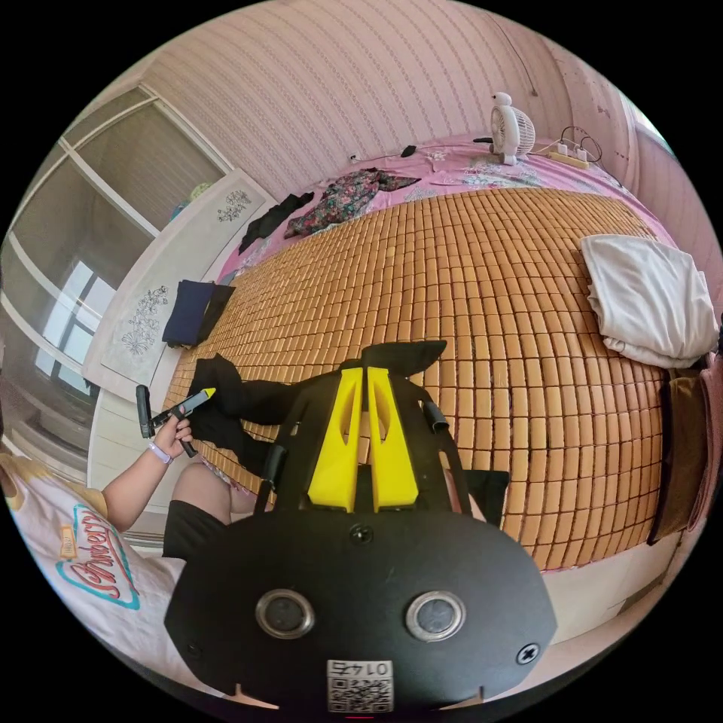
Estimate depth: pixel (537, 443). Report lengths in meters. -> About 0.193 meters.
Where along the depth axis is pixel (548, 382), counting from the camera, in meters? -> Depth: 0.211 meters.
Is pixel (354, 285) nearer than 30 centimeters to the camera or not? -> No.
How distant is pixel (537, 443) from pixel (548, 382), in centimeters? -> 8.0 centimeters
